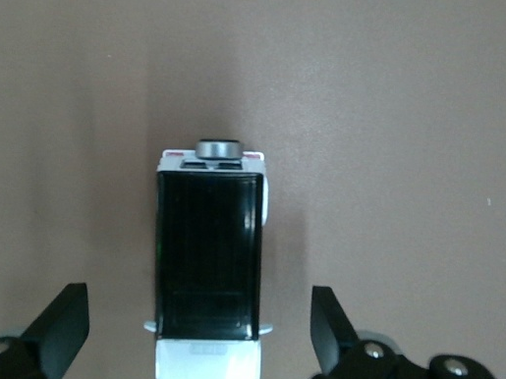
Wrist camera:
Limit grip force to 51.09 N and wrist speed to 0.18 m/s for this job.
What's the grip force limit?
The grip force limit is 51.09 N.
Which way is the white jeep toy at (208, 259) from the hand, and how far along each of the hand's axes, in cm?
Go 0.3 cm right, 1.8 cm up and 0.4 cm back.
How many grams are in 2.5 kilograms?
There are 2,500 grams in 2.5 kilograms.
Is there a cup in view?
No, there isn't one.
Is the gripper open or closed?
Open
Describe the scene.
A white toy vehicle with a glossy black roof sits on a plain brownish-grey surface, seen from above. Two black gripper fingers reach in from the lower left and lower right corners.
